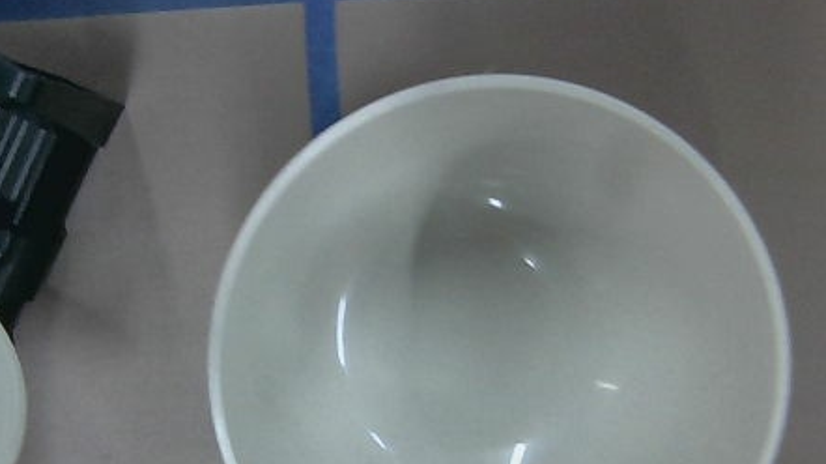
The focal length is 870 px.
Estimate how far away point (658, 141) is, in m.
0.222
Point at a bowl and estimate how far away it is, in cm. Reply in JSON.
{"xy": [501, 339], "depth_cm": 29.6}
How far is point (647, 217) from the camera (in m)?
0.251
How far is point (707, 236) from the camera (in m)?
0.235
